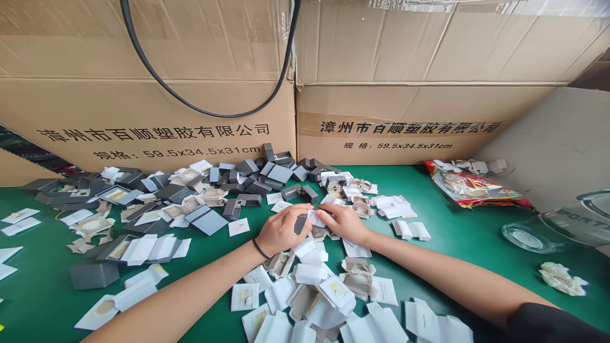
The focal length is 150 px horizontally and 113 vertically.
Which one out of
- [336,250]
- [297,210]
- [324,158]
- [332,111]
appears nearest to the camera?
[297,210]

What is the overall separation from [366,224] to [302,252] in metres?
0.174

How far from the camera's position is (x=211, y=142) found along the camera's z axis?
38.2 cm

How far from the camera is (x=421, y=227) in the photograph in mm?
327

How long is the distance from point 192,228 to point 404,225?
0.462 metres

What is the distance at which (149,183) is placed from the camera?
38.7 centimetres

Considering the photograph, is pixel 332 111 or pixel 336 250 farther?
pixel 332 111

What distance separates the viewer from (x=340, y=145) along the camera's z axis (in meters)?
0.442

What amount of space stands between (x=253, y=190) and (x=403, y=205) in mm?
385

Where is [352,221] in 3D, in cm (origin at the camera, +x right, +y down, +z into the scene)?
(9.0, 12.0, 28.3)

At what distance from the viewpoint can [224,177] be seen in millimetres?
401

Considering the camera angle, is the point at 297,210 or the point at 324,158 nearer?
the point at 297,210

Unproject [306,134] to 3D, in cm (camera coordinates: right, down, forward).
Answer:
(0.5, -13.7, 41.3)

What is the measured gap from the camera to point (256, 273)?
0.804 feet

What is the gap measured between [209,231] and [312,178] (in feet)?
0.948

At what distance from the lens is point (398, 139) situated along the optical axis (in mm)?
431

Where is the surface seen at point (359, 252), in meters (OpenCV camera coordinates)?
(0.106, 0.204, 0.292)

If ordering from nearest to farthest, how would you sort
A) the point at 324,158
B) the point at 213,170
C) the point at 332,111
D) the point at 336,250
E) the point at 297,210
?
the point at 297,210, the point at 336,250, the point at 332,111, the point at 213,170, the point at 324,158

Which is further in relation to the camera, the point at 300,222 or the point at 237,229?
the point at 237,229

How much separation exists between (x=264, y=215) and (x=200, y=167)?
0.241m

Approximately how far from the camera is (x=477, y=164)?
49.0 centimetres

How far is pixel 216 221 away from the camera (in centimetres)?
31.9

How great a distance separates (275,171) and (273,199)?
10.3cm
